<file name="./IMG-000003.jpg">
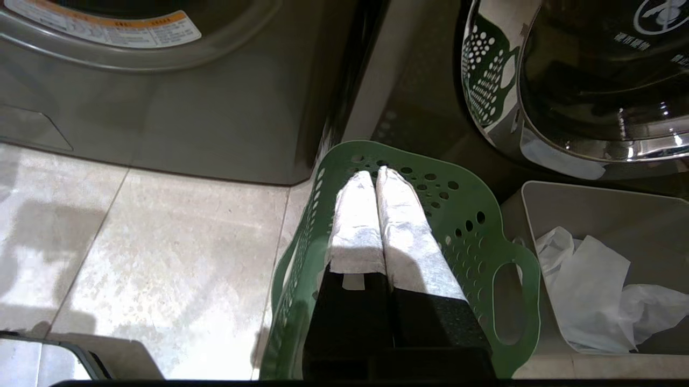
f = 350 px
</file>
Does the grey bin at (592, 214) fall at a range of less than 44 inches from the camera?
yes
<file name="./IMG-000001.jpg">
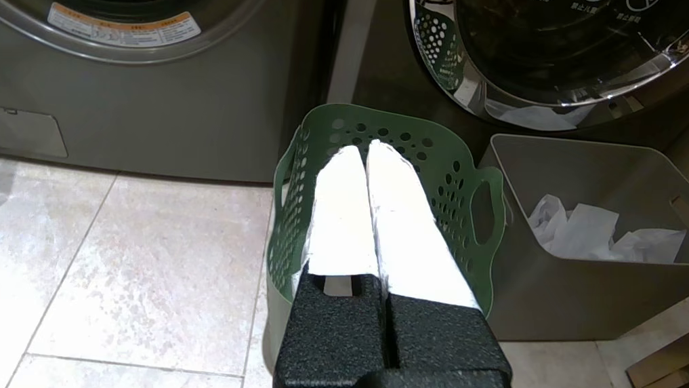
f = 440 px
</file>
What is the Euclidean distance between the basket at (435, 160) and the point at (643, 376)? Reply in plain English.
Approximately 21.5 inches.
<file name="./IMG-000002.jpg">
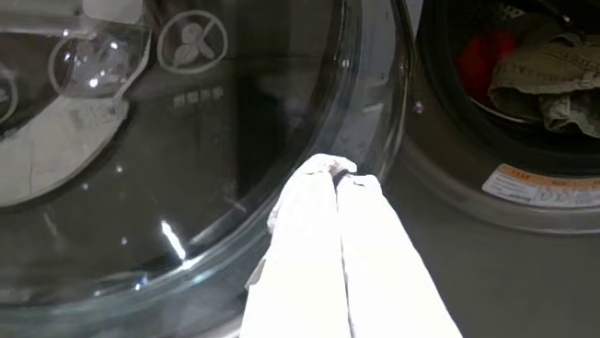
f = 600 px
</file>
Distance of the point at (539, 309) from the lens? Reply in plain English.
I'd say 31.7 inches.
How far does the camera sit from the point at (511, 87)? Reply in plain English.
29.9 inches.
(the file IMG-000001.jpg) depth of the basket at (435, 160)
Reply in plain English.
Roughly 29.9 inches from the viewpoint.
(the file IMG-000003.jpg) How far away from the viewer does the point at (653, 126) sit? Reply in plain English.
That's 19.4 inches.
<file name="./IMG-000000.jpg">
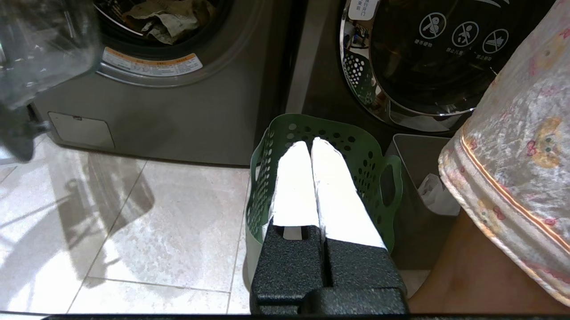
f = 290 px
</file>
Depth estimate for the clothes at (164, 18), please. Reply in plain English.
Roughly 27.8 inches.
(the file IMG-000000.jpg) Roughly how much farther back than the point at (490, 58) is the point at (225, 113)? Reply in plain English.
6.7 inches.
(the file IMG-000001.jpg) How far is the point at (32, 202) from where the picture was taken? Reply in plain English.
It's roughly 32.5 inches from the lens.
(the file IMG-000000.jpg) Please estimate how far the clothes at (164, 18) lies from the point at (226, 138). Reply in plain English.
Around 13.8 inches, point to point.
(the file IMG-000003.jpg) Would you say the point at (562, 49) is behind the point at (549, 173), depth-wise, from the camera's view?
no
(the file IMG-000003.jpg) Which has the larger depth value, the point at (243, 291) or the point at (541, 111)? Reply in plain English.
The point at (243, 291) lies farther out.
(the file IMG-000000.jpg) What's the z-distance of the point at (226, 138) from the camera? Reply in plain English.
About 34.5 inches from the camera.
